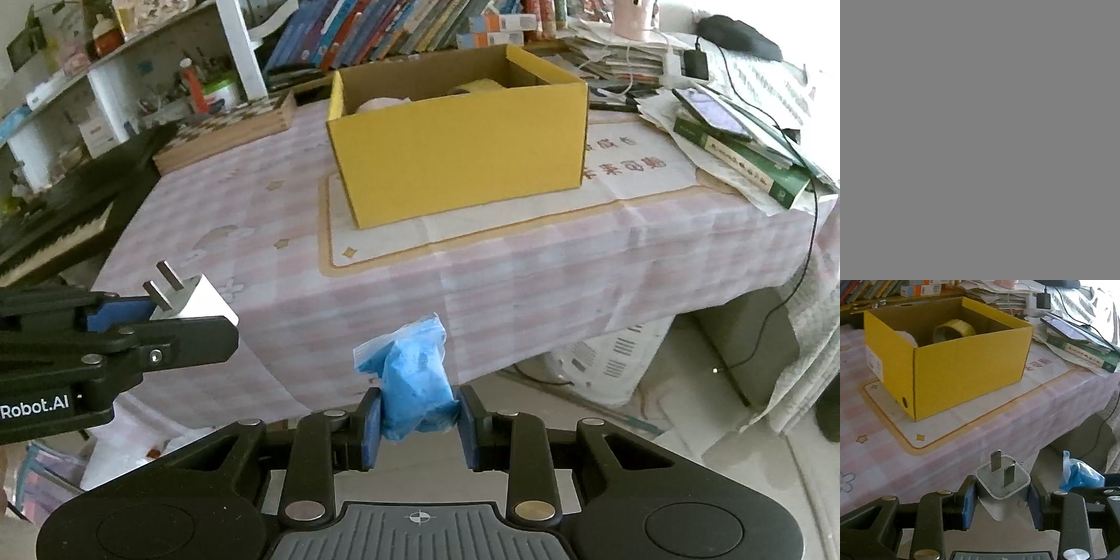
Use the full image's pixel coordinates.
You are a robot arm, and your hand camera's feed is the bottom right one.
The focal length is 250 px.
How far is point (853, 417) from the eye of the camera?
0.362 meters

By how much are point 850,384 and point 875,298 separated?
1.663ft

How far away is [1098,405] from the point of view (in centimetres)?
75.3

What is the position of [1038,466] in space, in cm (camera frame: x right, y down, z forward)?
(30.5, 24.8, 130.3)

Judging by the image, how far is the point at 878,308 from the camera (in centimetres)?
42.5

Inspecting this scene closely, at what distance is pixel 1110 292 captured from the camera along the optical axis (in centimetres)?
200.1

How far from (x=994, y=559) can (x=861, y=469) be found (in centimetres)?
28.2

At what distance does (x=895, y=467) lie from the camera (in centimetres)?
30.5

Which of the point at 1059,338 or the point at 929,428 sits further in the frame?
the point at 1059,338

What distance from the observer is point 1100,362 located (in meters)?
0.621

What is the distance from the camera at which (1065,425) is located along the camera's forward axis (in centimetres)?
62.4

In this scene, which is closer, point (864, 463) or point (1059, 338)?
point (864, 463)

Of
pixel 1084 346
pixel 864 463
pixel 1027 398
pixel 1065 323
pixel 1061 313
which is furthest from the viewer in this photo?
pixel 1061 313

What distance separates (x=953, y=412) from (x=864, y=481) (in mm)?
178

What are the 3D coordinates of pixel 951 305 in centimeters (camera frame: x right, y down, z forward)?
(-6.7, -25.9, 53.3)

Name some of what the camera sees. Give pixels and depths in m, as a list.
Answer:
- white plug adapter (1002, 479): 0.135 m
- yellow box (956, 359): 0.352 m
- yellow tape roll (953, 331): 0.490 m

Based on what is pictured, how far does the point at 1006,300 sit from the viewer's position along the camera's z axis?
82.4cm

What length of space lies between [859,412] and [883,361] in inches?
3.65
